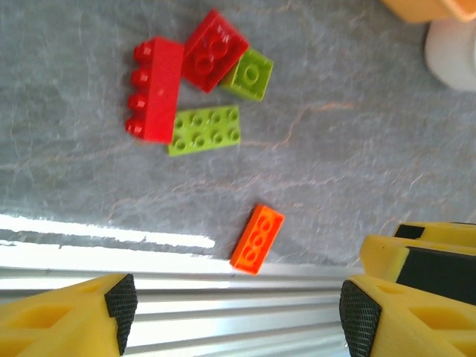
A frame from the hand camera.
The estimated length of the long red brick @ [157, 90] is 0.063 meters.
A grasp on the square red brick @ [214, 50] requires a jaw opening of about 0.049 meters.
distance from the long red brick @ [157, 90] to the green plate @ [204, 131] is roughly 0.056 meters
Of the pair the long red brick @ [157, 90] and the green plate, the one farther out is the green plate.
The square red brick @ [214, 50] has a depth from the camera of 0.206 meters.
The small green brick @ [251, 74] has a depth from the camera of 0.230 meters.
